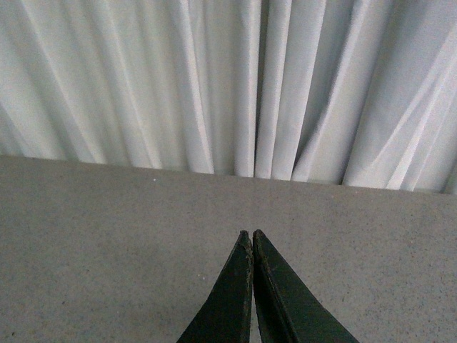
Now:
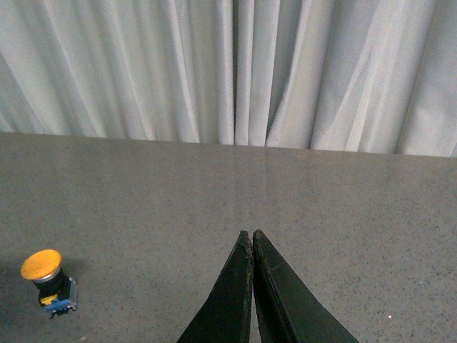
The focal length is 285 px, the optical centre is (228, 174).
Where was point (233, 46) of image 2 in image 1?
[258, 66]
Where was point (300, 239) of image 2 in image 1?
[353, 331]
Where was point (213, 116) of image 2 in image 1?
[229, 143]
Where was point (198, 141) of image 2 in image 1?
[212, 171]
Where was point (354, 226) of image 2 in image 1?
[419, 310]
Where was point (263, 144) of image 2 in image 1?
[288, 178]
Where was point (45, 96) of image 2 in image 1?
[34, 116]
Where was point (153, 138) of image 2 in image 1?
[160, 166]
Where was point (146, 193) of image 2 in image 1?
[154, 249]
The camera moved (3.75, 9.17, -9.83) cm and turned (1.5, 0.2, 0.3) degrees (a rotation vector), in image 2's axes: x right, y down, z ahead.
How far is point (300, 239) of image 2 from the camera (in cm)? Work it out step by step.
Same point in image 1: (353, 331)
Lens distortion: small
Without the rotation = (353, 331) rotated by (-1.5, -0.2, -0.3) degrees = (355, 340)
Parallax in y = 340 - 239 = 101 px
Pixels from centre = 340 - 174 = 166 px
Depth = (focal length * move down - pixels from centre * move ahead) / parallax = (285 * 9.17 - 166 * (-9.83)) / 101 = (2613.45 - (-1631.78)) / 101 = 4245.23 / 101 = 42.0 cm
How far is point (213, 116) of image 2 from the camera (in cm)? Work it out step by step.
Same point in image 1: (229, 143)
Lens distortion: small
Without the rotation = (229, 143) rotated by (-1.5, -0.2, -0.3) degrees = (228, 151)
Parallax in y = 151 - 116 = 35 px
Pixels from centre = 151 - 174 = -23 px
Depth = (focal length * move down - pixels from centre * move ahead) / parallax = (285 * 9.17 - (-23) * (-9.83)) / 35 = (2613.45 - 226.09) / 35 = 2387.36 / 35 = 68.2 cm
